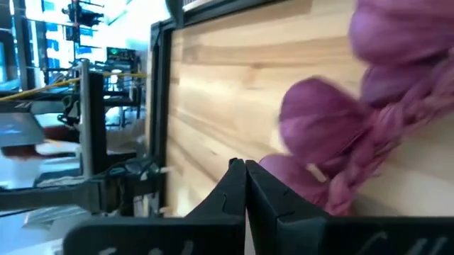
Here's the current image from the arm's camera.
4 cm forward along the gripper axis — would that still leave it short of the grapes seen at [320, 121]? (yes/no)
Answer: no
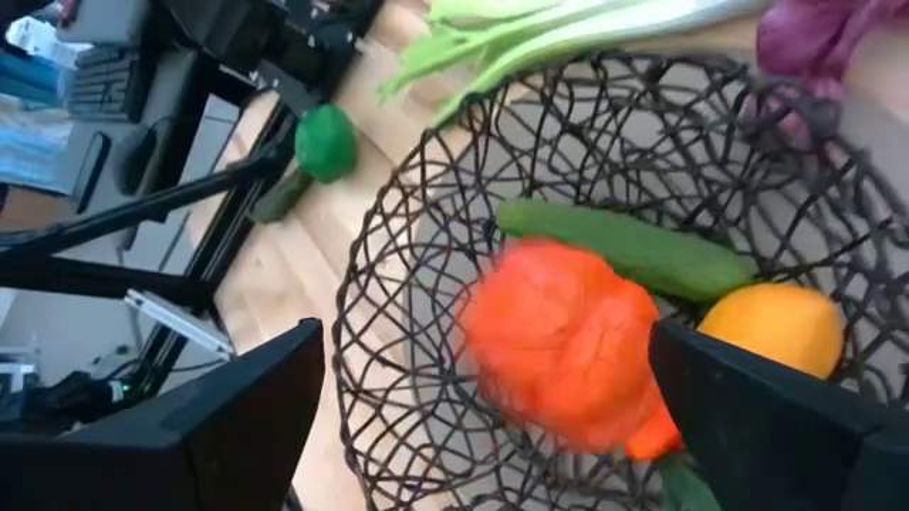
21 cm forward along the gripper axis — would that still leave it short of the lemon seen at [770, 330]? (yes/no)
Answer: no
